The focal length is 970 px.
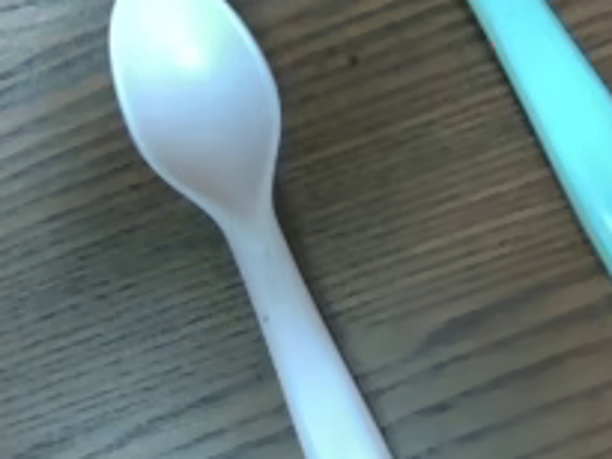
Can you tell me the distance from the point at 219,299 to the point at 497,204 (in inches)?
2.72

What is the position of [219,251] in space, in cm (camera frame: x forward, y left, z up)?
(22.9, 2.1, -0.6)

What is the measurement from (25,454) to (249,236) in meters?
0.083

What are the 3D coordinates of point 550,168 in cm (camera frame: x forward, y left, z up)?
(23.4, -5.6, 1.4)

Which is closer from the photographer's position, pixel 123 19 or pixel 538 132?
pixel 123 19

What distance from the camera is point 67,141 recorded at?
0.711 feet

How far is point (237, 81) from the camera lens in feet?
0.672

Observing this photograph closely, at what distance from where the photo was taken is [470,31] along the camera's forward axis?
0.222m

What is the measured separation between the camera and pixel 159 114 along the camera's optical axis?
0.204m

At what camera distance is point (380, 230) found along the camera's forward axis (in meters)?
0.233

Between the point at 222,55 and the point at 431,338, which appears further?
the point at 431,338

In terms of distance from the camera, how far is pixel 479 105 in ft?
0.745

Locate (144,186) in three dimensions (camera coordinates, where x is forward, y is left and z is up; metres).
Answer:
(0.222, 0.038, 0.010)

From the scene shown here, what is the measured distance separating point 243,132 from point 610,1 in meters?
0.086

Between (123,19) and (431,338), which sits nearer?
(123,19)

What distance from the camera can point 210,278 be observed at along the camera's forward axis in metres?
0.231

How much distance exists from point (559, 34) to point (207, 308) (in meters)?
0.100

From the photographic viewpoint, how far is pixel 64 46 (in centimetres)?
21.1

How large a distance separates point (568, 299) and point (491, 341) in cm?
2.1

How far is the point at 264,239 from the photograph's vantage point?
0.727 feet
